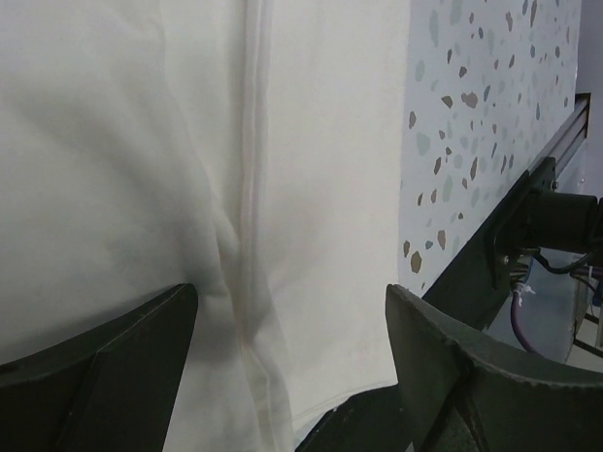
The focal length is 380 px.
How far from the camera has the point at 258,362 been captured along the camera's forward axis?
176 millimetres

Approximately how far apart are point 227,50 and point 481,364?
5.30 inches

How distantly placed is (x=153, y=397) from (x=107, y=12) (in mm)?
116

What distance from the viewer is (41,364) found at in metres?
0.074

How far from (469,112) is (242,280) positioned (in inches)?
9.58

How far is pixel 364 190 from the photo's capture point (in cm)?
21.7

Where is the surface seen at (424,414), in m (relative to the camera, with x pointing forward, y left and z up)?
(0.099, -0.033, -0.050)

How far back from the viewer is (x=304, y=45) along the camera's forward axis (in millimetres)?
171

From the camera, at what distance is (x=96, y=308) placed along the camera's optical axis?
12.6 cm

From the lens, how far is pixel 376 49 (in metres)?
0.207

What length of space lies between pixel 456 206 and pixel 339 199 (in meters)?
0.159

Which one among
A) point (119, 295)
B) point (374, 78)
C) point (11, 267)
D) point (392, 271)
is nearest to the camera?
point (11, 267)

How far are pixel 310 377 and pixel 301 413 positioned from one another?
0.019 meters

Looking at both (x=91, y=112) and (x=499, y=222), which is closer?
(x=91, y=112)

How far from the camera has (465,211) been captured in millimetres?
331

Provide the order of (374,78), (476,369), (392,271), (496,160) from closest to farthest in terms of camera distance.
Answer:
(476,369) → (374,78) → (392,271) → (496,160)

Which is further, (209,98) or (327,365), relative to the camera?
(327,365)

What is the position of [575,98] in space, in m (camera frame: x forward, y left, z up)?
(0.579, -0.429, 0.200)

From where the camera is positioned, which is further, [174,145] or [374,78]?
[374,78]

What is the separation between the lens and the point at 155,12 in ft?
0.412

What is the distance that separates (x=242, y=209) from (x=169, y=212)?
3.2 centimetres

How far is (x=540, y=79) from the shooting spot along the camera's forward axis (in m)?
0.416

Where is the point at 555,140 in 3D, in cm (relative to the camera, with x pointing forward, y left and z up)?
(49.3, -33.9, 11.4)
